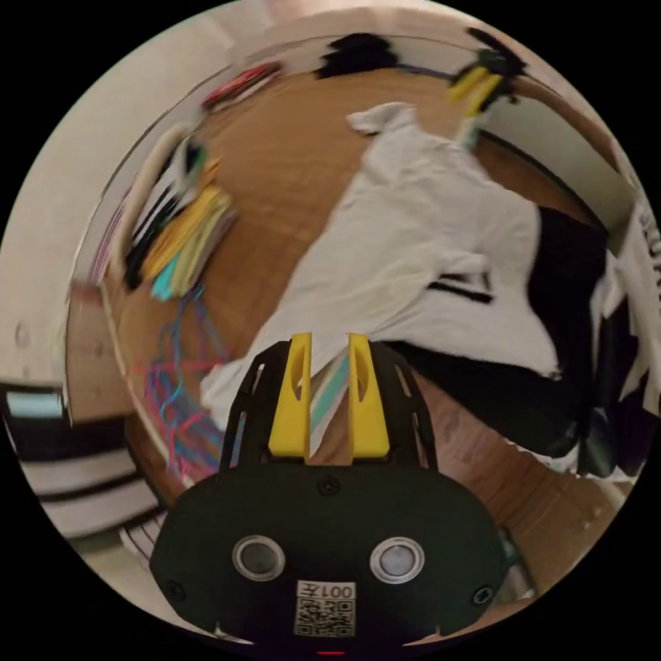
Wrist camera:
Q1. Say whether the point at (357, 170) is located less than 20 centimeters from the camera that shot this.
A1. No.

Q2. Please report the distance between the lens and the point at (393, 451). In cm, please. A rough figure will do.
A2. 6 centimeters.

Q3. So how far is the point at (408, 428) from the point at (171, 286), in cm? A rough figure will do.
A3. 51 centimeters.

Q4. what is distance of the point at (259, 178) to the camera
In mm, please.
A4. 395 millimeters.

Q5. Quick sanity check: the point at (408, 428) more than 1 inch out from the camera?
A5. Yes.

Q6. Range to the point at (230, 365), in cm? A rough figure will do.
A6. 32 centimeters.

